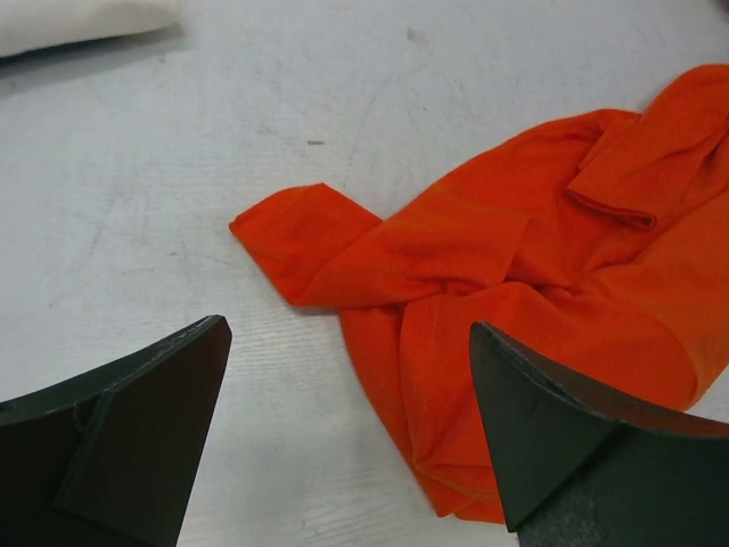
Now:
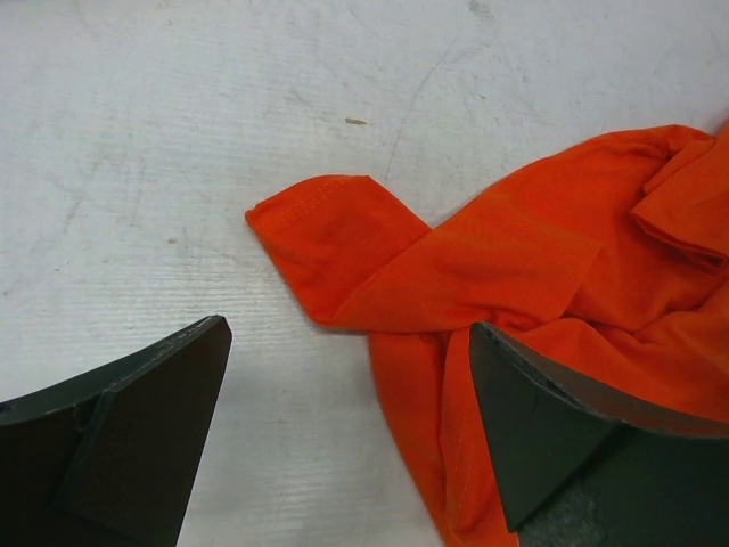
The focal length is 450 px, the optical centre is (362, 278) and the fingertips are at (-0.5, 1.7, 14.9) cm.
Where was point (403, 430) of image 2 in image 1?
[373, 387]
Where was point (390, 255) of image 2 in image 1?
[346, 245]
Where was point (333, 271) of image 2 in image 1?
[301, 262]
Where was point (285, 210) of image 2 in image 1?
[259, 218]
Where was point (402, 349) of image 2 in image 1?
[366, 320]
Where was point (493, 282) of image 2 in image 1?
[439, 257]
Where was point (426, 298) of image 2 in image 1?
[381, 276]
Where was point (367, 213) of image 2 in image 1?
[325, 213]
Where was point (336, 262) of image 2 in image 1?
[303, 255]
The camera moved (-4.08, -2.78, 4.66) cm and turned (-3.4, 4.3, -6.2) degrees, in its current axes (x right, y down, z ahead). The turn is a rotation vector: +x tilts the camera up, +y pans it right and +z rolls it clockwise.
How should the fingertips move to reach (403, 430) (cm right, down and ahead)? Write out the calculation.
Same point in image 1: (373, 387)
Lens distortion: small
Corrected for the turn = (373, 387) rotated by (3.4, -4.3, 6.2) degrees = (329, 358)
Disparity in x = 329 − 403 = -74 px
Pixels from centre = 329 − 362 = -33 px
Depth = (focal length × move right − pixels from centre × move ahead) ÷ disparity = (450 × (-4.08) − (-33) × 4.66) ÷ (-74) = (-1836 − (-153.78)) ÷ (-74) = -1682.22 ÷ (-74) = 22.7 cm
Right of the camera = (x − centre x) × depth ÷ focal length = (403 − 362) × 22.7 ÷ 450 = 2.1 cm
Down from the camera = (y − centre y) × depth ÷ focal length = (430 − 278) × 22.7 ÷ 450 = 7.7 cm
Offset = (right, down, depth) − fingertips = (2.1, 7.7, 22.7) − (-0.5, 1.7, 14.9) = (2.6, 6.0, 7.8) cm
Between the fingers? no
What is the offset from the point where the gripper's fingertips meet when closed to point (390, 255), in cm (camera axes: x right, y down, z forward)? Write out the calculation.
Same point in image 1: (346, 245)
Lens distortion: small
Corrected for the turn = (346, 245) rotated by (3.4, -4.3, 6.2) degrees = (317, 214)
Disparity in x = 317 − 390 = -73 px
Pixels from centre = 317 − 362 = -45 px
Depth = (focal length × move right − pixels from centre × move ahead) ÷ disparity = (450 × (-4.08) − (-45) × 4.66) ÷ (-73) = (-1836 − (-209.7)) ÷ (-73) = -1626.3 ÷ (-73) = 22.3 cm
Right of the camera = (x − centre x) × depth ÷ focal length = (390 − 362) × 22.3 ÷ 450 = 1.4 cm
Down from the camera = (y − centre y) × depth ÷ focal length = (255 − 278) × 22.3 ÷ 450 = -1.1 cm
Offset = (right, down, depth) − fingertips = (1.4, -1.1, 22.3) − (-0.5, 1.7, 14.9) = (1.9, -2.8, 7.4) cm
Between the fingers? no
